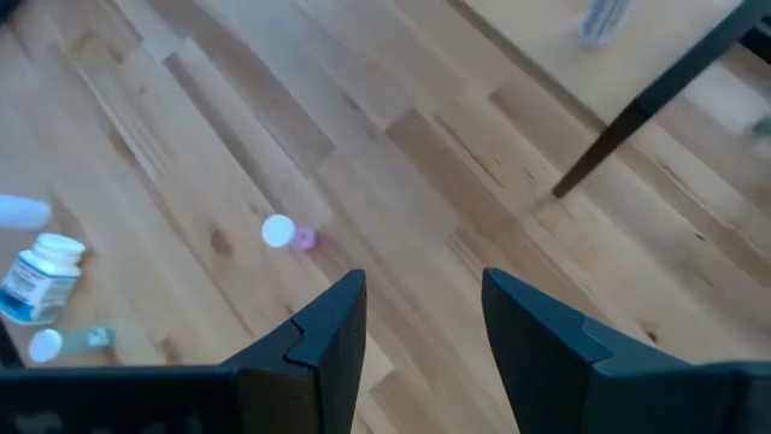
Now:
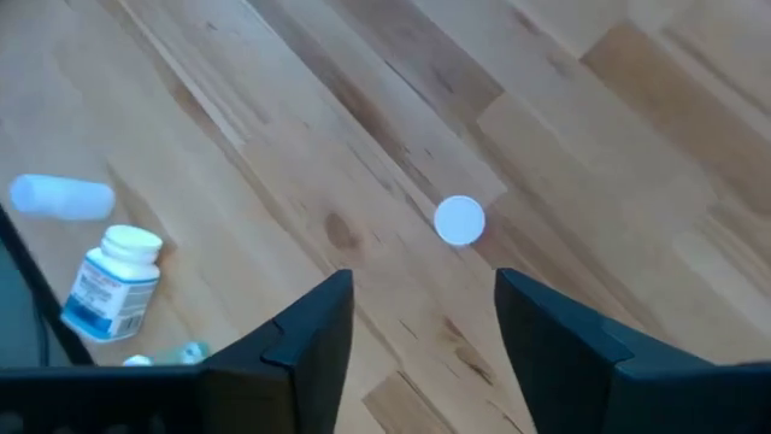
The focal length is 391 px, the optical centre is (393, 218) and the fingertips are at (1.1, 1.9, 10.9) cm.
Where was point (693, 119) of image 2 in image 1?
[449, 174]
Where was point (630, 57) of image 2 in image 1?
[415, 131]
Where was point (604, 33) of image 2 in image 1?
[400, 114]
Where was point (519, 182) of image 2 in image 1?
[341, 210]
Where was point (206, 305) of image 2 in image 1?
[115, 298]
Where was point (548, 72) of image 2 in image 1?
[365, 138]
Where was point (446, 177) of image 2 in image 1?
[294, 205]
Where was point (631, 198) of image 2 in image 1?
[410, 223]
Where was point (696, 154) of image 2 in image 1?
[449, 196]
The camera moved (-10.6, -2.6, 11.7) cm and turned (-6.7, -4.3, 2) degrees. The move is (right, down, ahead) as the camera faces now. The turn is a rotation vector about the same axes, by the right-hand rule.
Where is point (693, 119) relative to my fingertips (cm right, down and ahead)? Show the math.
Match in image 1: (449, 174)
Lens distortion: small
Without the rotation = (449, 174) rotated by (6.7, 4.3, -2) degrees = (478, 123)
Shift in x = 478 - 693 = -215 px
Pixels from centre = 478 - 393 = 85 px
Depth = (focal length * move right - pixels from centre * move ahead) / shift = (391 * (-10.6) - 85 * 11.7) / (-215) = (-4144.6 - 994.5) / (-215) = -5139.1 / (-215) = 23.9 cm
Right of the camera ~ 18.6 cm
Down from the camera ~ -6.1 cm
Offset = (right, down, depth) - fingertips = (18.6, -6.1, 23.9) - (1.1, 1.9, 10.9) = (17.5, -8.0, 13.0) cm
Would closing now pinch that exact spot? no
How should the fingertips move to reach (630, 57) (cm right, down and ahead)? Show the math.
Match in image 1: (415, 131)
Lens distortion: small
Without the rotation = (415, 131) rotated by (6.7, 4.3, -2) degrees = (442, 79)
Shift in x = 442 - 630 = -188 px
Pixels from centre = 442 - 393 = 49 px
Depth = (focal length * move right - pixels from centre * move ahead) / shift = (391 * (-10.6) - 49 * 11.7) / (-188) = (-4144.6 - 573.3) / (-188) = -4717.9 / (-188) = 25.1 cm
Right of the camera ~ 15.4 cm
Down from the camera ~ -10.5 cm
Offset = (right, down, depth) - fingertips = (15.4, -10.5, 25.1) - (1.1, 1.9, 10.9) = (14.3, -12.4, 14.2) cm
Would closing now pinch that exact spot? no
